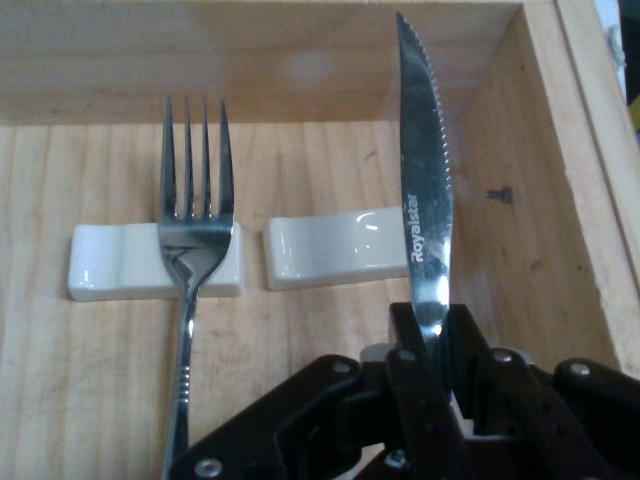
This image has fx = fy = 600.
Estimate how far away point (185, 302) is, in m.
0.26
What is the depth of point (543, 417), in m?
0.11
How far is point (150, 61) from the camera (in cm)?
26.7
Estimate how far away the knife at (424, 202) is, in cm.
18.0
